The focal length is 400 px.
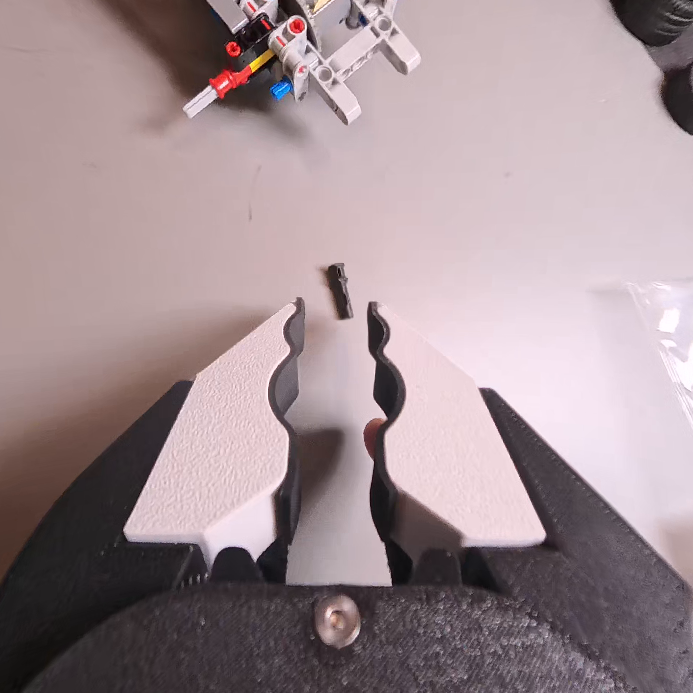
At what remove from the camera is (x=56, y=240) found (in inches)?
6.10

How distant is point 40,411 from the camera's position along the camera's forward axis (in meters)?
0.144

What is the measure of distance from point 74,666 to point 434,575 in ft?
0.150

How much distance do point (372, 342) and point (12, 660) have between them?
0.335 ft

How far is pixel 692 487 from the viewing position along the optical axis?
7.56 inches

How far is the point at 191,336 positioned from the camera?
15.9cm

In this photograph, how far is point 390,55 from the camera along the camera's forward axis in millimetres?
162

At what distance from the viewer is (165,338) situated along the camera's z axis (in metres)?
0.157

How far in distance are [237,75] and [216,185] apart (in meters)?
0.043

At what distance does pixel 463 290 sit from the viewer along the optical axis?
0.187 metres

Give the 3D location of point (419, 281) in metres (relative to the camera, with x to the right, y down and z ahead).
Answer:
(0.033, -0.030, 0.183)

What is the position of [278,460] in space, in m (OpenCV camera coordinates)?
(-0.013, 0.022, 0.075)

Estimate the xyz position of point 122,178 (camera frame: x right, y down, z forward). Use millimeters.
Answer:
(-95, -71, 164)

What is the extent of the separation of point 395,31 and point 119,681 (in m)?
0.206

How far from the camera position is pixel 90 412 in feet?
0.483

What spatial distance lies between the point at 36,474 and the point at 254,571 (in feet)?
0.423

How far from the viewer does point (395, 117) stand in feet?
0.641
